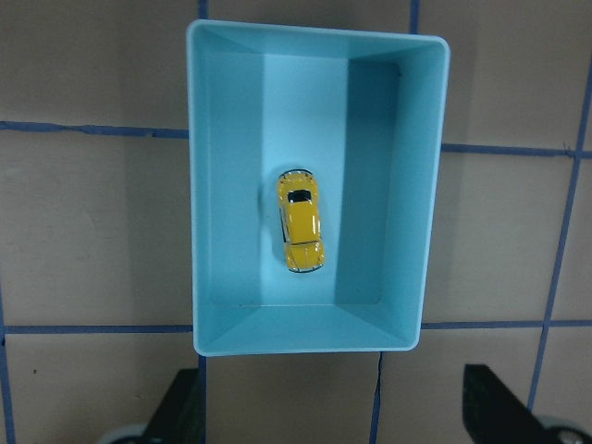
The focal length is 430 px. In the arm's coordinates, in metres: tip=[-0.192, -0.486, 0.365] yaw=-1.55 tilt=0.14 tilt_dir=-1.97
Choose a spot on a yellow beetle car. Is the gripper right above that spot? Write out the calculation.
Yellow beetle car: at (297, 184)
Going straight down, the gripper lands at: (268, 220)
Error right in the picture ≈ 0.032 m
Error up in the picture ≈ 0.044 m
Picture right, in the arm's axes = (cos(yaw), sin(yaw)) = (cos(-1.55), sin(-1.55)) = (0.021, -1.000)
Picture up, in the arm's axes = (-sin(yaw), cos(yaw)) = (1.000, 0.021)
Move = error right × picture right + error up × picture up = 0.032 × (0.021, -1.000) + 0.044 × (1.000, 0.021) = (0.045, -0.031) m
Goal = tip + move = (-0.192, -0.486) + (0.045, -0.031) = (-0.147, -0.517) m
Length of the move = √(0.045² + (-0.031)²) = 0.055 m
Lined up (within 0.02 m)? 0.055 ≥ 0.02, so no
